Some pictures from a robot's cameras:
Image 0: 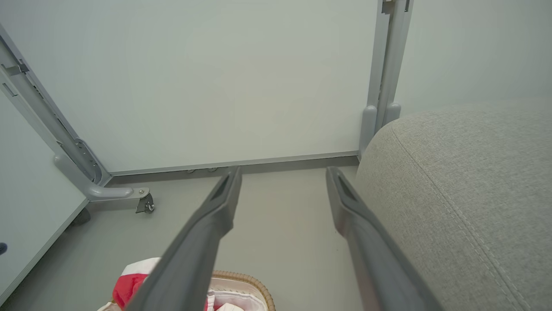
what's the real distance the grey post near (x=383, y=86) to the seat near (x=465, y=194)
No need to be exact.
about 45 cm
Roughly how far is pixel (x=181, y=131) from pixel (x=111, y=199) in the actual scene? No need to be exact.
about 33 cm
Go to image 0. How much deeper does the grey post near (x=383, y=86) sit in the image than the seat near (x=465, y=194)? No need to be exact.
about 37 cm
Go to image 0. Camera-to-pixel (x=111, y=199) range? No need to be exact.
about 69 cm
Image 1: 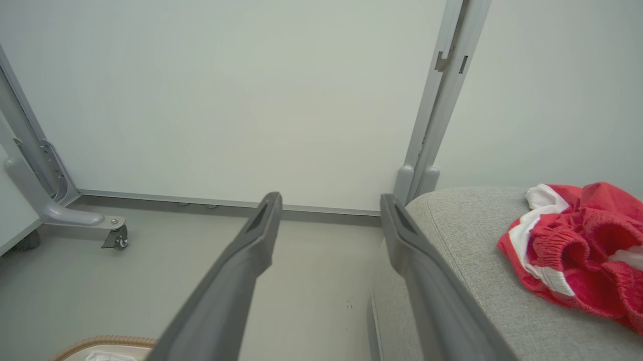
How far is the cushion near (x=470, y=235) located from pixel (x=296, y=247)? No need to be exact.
about 48 cm
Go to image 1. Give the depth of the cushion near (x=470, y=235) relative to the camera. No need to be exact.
about 28 cm
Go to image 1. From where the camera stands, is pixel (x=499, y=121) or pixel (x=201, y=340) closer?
pixel (x=201, y=340)
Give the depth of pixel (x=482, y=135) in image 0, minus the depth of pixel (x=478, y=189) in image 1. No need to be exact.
-11 cm
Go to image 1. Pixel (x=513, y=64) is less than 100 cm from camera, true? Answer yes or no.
yes
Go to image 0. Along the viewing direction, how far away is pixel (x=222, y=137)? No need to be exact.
about 69 cm
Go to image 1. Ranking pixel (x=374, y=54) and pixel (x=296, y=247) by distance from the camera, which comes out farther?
pixel (x=296, y=247)
